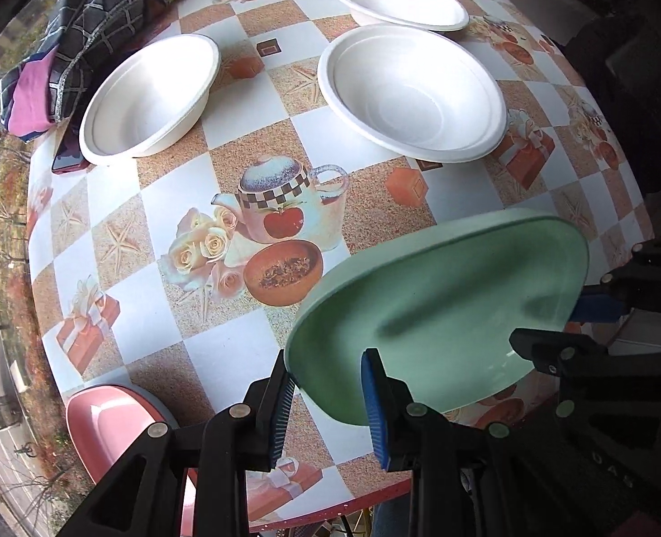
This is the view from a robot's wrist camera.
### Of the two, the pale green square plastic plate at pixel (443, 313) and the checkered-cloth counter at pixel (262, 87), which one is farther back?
the checkered-cloth counter

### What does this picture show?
Black gripper jaws and a tilted pale green dish are above a table with a checkered, printed cloth, with white bowls and a pink dish around them.

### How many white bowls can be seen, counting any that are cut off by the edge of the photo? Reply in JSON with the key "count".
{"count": 3}

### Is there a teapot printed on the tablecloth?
Yes, a teapot is printed on the tablecloth.

